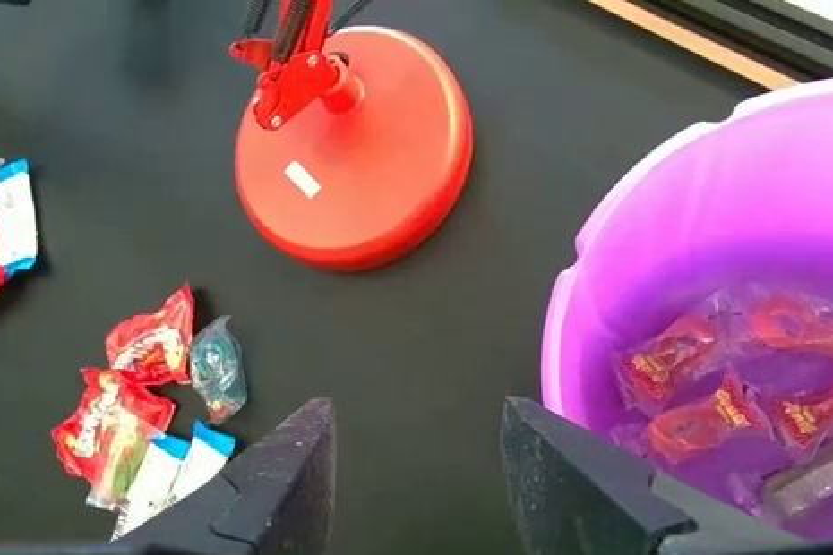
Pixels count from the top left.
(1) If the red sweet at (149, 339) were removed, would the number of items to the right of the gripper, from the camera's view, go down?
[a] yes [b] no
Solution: [b] no
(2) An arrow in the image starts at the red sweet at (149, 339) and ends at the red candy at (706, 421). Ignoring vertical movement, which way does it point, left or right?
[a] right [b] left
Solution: [a] right
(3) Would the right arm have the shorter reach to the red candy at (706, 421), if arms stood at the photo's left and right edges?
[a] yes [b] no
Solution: [a] yes
